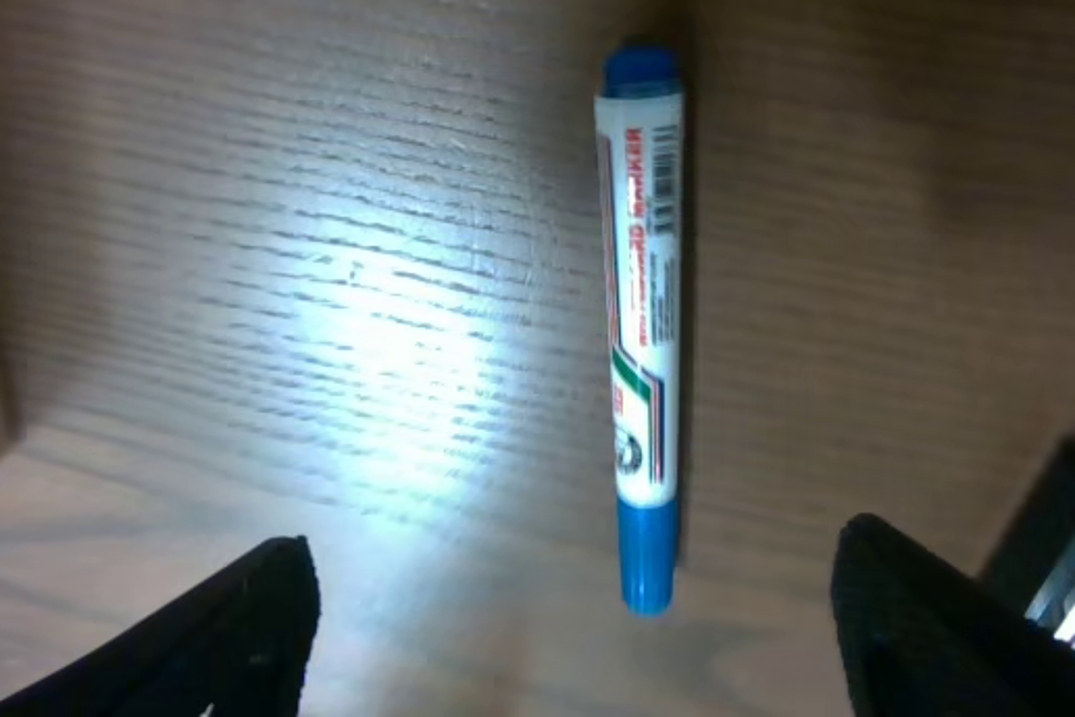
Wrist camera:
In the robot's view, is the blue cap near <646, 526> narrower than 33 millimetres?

yes

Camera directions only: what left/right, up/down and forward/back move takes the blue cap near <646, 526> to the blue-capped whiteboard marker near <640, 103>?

left 7 millimetres / up 87 millimetres / back 47 millimetres

